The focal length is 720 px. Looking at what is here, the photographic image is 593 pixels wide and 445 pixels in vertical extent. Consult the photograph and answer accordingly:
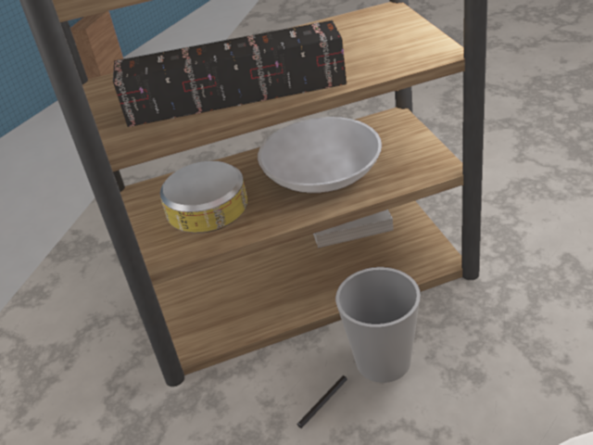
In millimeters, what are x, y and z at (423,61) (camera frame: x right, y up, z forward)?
(119, 150, 672)

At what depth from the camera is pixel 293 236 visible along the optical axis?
2.357ft

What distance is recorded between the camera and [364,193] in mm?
745

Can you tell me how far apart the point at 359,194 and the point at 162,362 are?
263 millimetres

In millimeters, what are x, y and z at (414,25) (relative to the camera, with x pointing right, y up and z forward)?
(121, 202, 737)

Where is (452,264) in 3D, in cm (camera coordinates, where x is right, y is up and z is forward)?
(18.2, -4.9, 83.6)

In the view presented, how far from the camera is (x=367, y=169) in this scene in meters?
0.730

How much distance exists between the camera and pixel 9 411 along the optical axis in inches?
30.41

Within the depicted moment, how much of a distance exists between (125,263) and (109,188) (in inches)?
3.20

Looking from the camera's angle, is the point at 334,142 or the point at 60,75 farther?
the point at 334,142

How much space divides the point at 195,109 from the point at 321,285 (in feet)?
0.933

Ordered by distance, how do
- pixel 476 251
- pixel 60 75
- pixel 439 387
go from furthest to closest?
pixel 476 251 → pixel 439 387 → pixel 60 75

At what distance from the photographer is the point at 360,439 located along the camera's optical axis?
68.3 centimetres

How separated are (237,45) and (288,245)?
0.324 m

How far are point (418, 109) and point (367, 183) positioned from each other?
0.425m

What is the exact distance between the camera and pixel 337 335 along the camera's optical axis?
0.791 meters

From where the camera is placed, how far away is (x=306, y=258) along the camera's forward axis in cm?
88.0

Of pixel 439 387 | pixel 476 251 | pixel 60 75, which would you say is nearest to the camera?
pixel 60 75

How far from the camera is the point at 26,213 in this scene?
2.609m

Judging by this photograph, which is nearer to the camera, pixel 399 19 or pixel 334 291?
pixel 399 19

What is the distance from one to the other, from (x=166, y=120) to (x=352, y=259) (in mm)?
316

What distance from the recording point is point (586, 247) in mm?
846
